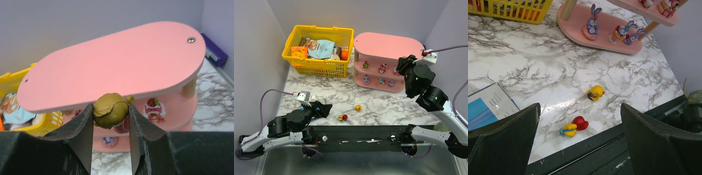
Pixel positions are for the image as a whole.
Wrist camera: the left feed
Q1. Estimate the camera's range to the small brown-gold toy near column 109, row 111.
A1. Roughly 12.4 centimetres

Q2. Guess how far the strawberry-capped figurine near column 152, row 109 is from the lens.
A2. Roughly 31.8 centimetres

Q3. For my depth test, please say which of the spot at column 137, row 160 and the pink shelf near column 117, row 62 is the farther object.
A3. The pink shelf near column 117, row 62

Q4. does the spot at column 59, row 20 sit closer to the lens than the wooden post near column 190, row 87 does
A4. No

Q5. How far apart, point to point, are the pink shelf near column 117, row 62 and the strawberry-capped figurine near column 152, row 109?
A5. Roughly 13.4 centimetres

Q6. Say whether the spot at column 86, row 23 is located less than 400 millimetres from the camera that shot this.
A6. No

